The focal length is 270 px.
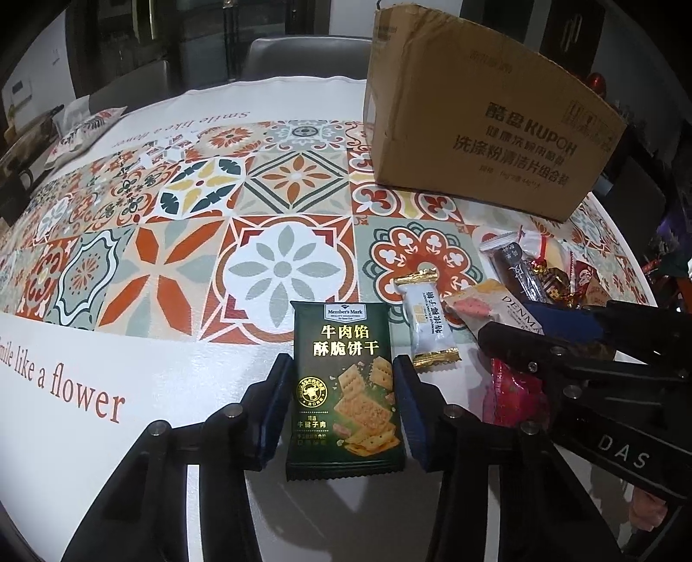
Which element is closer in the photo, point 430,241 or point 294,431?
point 294,431

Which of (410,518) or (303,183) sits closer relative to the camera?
(410,518)

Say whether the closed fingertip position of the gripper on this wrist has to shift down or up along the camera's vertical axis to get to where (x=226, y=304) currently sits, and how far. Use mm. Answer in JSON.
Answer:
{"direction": "up", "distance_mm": 29}

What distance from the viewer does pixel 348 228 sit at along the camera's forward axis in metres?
0.178

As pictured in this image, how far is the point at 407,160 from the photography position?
0.585ft

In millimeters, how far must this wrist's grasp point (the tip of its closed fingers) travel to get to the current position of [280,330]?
37

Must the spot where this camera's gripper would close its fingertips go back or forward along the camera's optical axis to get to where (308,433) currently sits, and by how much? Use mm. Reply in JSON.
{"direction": "back", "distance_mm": 27}

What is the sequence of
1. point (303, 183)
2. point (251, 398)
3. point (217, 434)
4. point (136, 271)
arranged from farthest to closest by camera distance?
point (303, 183), point (136, 271), point (251, 398), point (217, 434)

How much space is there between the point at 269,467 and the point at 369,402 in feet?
0.184

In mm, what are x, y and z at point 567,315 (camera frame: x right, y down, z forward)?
(122, 12, 106)

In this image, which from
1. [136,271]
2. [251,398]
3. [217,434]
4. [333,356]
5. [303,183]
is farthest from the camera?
[303,183]

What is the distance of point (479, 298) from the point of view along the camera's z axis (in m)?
0.139

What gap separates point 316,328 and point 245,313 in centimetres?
4.4

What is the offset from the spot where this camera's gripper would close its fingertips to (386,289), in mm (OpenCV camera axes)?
(26, -37, 24)

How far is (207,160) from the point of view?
22.4 centimetres

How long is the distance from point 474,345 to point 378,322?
0.061 metres

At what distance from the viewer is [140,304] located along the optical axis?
0.135 m

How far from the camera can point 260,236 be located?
0.169 meters

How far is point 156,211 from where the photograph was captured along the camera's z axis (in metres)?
0.181

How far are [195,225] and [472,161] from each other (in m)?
0.219

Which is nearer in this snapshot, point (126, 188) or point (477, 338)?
point (477, 338)

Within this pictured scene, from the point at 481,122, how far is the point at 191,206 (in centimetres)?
23.2

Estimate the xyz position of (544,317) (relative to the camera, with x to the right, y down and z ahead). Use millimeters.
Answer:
(112, 13, 117)

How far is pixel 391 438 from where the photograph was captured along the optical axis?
10.4cm

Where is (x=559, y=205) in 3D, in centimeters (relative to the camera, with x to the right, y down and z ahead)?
(22.6, -9.3, 19.7)

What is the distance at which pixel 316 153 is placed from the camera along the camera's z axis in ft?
0.760

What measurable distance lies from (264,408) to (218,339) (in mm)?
66
